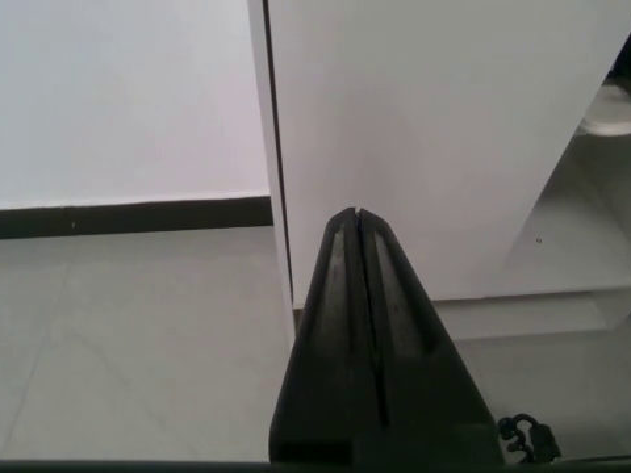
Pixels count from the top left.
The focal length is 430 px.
Hey, which is nearer the camera, the tiled floor @ x=100, y=355 or pixel x=389, y=74?
pixel x=389, y=74
Work out how far pixel x=433, y=138 is from the camera's viewpoint.
28.0 cm
Depth reading at pixel x=99, y=97?
48.5 cm
So which is further, pixel x=197, y=365 or pixel x=567, y=113?
pixel x=197, y=365
